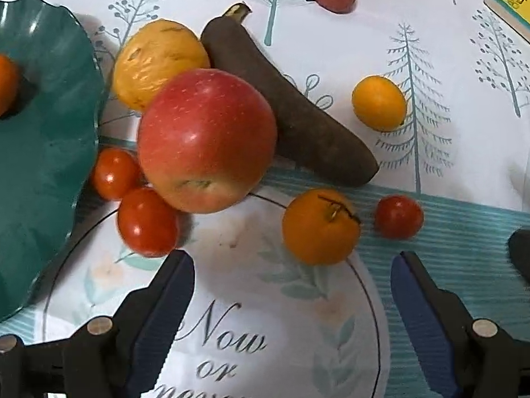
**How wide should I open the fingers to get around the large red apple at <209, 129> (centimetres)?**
~6.1 centimetres

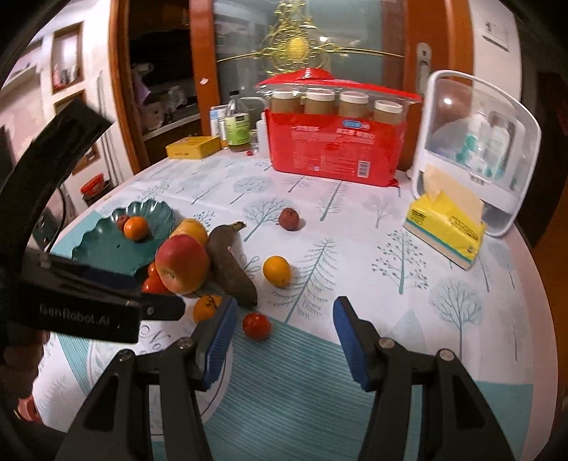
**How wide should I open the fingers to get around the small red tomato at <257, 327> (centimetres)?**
~2.8 centimetres

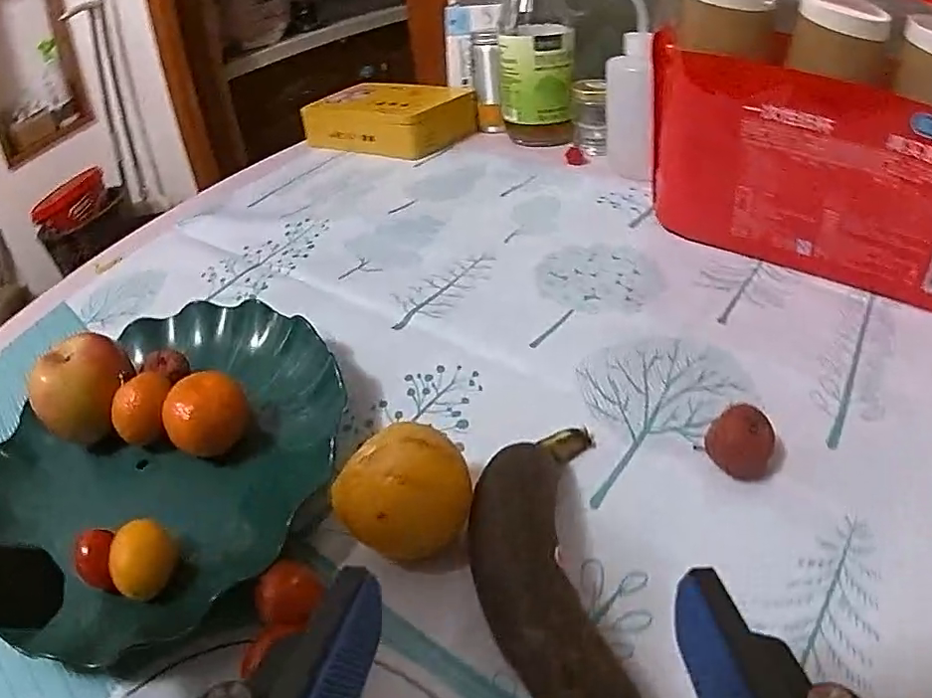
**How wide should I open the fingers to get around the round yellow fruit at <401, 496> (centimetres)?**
~5.2 centimetres

